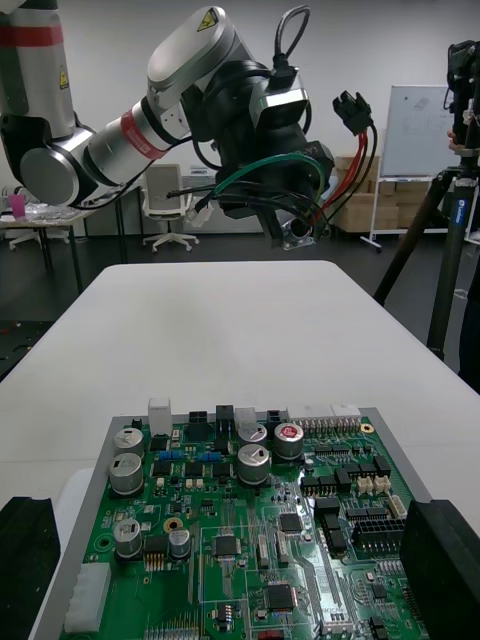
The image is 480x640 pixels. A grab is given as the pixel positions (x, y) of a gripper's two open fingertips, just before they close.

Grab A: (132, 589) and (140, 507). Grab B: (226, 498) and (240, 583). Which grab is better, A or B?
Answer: A

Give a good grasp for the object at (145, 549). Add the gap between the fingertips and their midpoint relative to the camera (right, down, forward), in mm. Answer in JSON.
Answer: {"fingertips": [[88, 554], [216, 537]], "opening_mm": 60, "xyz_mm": [-39, 108, 186]}

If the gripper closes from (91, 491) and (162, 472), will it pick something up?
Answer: Yes

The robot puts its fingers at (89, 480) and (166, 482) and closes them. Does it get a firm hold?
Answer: Yes

